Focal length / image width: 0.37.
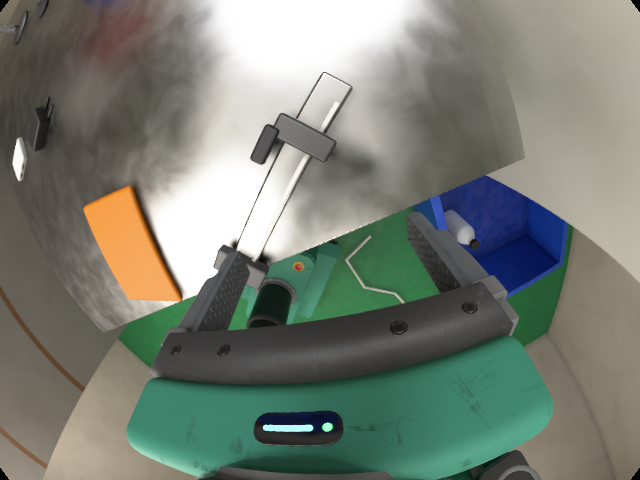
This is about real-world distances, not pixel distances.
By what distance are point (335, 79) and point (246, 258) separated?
19.7cm

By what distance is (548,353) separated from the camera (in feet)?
4.79

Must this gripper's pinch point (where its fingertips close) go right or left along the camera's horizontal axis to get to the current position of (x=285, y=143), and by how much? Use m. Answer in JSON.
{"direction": "left", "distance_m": 0.032}

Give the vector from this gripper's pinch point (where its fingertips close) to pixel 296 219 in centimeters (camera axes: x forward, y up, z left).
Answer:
(8.5, 2.4, 2.6)

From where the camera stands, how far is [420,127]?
0.19 m

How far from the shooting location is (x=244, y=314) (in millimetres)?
1532

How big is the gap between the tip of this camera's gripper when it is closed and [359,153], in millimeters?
102

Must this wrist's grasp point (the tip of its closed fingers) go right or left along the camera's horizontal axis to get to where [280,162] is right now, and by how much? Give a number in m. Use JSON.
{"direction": "left", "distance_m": 0.037}

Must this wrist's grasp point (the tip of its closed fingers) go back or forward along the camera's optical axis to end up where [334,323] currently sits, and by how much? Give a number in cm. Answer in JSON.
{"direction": "back", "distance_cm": 9.0}

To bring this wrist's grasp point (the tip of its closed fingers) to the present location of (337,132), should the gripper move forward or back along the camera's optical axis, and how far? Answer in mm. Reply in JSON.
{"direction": "forward", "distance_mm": 42}

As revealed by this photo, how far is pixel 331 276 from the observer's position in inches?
52.26

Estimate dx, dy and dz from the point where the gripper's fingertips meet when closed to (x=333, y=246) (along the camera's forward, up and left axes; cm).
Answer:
(97.2, -2.7, -6.2)

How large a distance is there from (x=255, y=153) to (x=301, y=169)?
0.04 m

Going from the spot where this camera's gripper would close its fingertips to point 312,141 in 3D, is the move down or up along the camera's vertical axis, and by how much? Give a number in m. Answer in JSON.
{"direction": "up", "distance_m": 0.083}

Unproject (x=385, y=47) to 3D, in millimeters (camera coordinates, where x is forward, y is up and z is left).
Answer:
(153, 168, -57)

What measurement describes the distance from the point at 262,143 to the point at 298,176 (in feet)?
0.15

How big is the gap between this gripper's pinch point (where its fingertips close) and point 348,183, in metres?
0.09

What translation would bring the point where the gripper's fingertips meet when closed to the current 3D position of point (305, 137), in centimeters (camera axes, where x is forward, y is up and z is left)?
(2.6, 8.7, 1.4)

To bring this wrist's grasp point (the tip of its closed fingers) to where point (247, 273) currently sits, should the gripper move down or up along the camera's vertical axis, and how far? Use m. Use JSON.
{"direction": "down", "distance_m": 0.019}

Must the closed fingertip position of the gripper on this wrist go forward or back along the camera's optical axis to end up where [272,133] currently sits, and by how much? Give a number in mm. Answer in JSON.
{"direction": "forward", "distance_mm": 23}
